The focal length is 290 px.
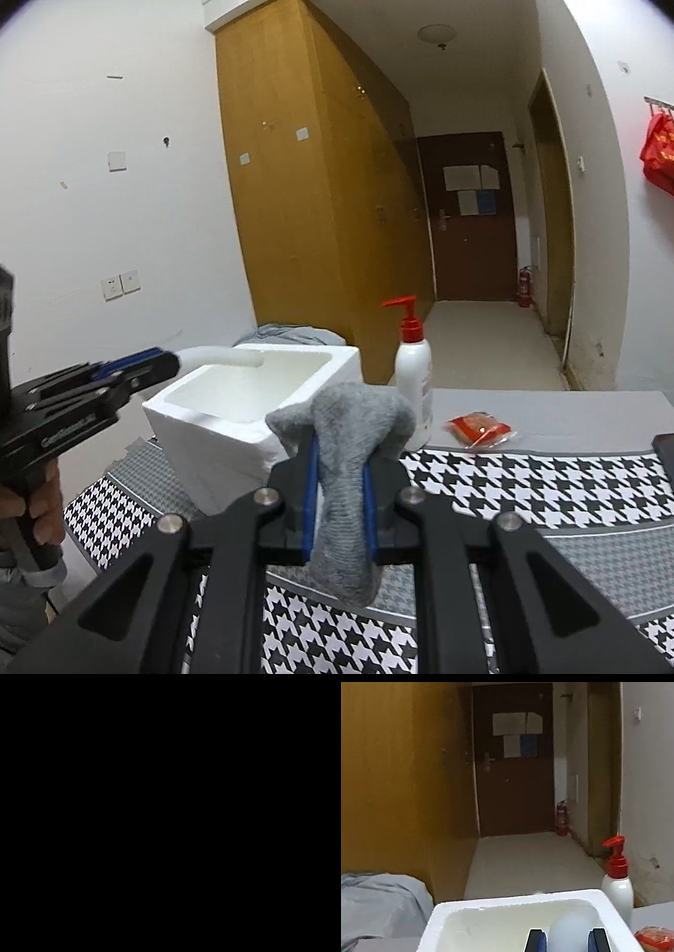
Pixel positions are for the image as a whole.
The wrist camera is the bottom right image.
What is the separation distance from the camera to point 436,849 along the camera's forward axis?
1636mm

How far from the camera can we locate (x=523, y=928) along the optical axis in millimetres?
285

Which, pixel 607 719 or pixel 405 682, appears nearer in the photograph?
pixel 405 682

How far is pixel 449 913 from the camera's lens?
0.276 m

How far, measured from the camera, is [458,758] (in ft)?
8.439

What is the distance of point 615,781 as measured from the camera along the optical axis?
2303mm

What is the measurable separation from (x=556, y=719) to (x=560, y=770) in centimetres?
69.9

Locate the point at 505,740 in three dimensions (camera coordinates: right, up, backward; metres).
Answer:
(-0.060, 1.017, -3.780)

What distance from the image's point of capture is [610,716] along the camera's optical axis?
8.337 ft

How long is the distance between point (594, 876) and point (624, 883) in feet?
7.378

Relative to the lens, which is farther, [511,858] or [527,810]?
[527,810]

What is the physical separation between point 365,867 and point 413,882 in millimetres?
311

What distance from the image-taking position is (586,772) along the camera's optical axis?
292.4cm

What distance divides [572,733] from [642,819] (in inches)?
76.71

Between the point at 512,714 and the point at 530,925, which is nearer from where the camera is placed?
the point at 530,925

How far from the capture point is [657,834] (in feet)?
5.031

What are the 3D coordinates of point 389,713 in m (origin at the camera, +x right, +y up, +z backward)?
(-0.571, 0.498, -1.248)

